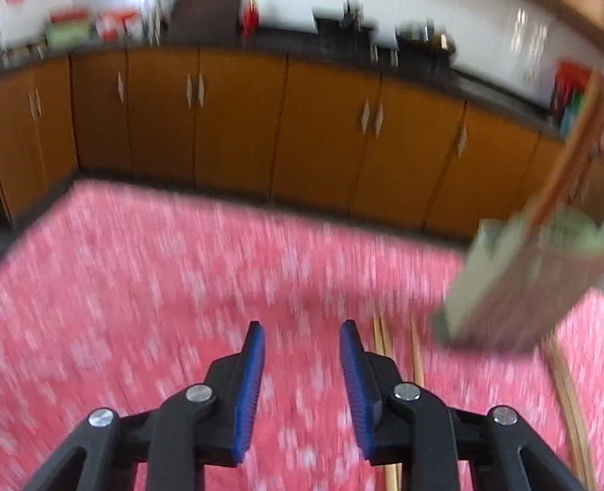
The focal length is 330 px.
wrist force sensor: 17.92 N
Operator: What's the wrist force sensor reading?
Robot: The wrist force sensor reads 17.92 N.
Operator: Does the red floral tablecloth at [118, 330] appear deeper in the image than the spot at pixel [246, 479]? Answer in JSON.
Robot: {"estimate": true}
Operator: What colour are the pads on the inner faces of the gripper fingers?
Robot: The inner pads are blue.
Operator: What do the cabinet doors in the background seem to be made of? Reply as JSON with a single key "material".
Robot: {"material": "wood"}
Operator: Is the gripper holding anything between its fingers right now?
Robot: No, there's nothing clamped between the fingers.
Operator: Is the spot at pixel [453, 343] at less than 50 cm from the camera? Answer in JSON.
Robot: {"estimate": true}
